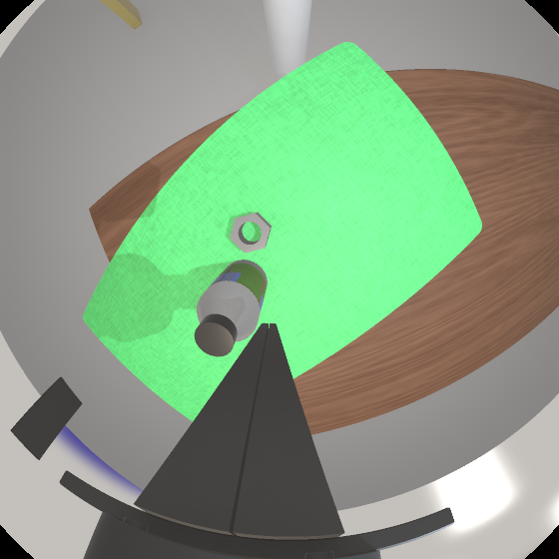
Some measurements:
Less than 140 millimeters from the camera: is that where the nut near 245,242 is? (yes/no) no
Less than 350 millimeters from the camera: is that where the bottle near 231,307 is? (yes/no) yes
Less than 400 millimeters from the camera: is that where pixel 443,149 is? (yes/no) yes
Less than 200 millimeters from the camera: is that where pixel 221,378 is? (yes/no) no
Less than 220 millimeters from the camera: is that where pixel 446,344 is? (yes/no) no
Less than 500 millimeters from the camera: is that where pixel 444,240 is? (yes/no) yes
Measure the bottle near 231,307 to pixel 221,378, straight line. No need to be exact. about 213 millimeters
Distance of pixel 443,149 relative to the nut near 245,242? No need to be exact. about 276 millimeters
